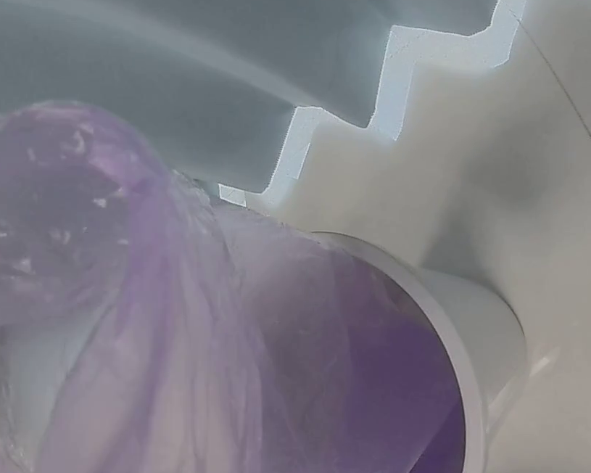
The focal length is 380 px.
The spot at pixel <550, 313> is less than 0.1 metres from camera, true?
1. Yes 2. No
2
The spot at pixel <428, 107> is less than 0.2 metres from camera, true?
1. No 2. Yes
1
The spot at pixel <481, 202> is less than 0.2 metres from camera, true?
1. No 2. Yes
1
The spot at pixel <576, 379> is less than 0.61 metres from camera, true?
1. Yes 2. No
1
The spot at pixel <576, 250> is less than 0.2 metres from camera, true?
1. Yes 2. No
2
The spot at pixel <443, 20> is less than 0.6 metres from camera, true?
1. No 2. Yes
2
